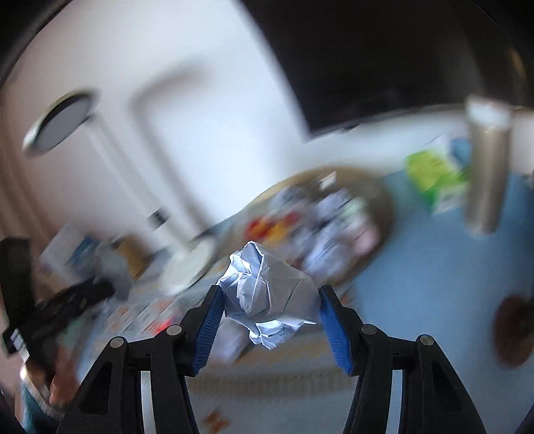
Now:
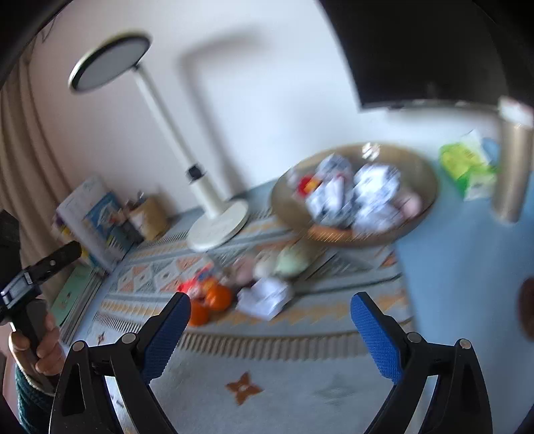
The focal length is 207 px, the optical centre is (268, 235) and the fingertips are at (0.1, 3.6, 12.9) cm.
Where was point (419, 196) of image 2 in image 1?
[376, 224]
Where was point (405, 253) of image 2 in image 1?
[363, 289]
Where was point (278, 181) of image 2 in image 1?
[237, 218]
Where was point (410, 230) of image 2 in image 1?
[370, 263]
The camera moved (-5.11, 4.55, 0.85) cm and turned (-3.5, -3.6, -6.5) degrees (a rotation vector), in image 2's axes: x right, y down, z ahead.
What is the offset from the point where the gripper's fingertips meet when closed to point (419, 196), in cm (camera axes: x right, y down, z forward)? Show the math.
Same point in image 1: (376, 224)
Lens distortion: too large to triangulate
Depth by eye ≈ 23.0 cm
Right of the camera ≈ 21.2 cm
Down from the camera ≈ -5.5 cm
From the fingertips = (right, down, depth) − fingertips = (21.2, -5.5, 23.0) − (0.1, 3.6, 12.9) = (21.1, -9.1, 10.1) cm
Between the fingers? no
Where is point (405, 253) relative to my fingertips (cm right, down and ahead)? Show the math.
Same point in image 1: (363, 289)
Lens distortion: too large to triangulate
Depth by eye ≈ 23.2 cm
Right of the camera ≈ 18.2 cm
Down from the camera ≈ 2.4 cm
From the fingertips = (right, down, depth) − fingertips = (18.2, 2.4, 23.2) − (0.1, 3.6, 12.9) = (18.1, -1.2, 10.3) cm
Between the fingers? no
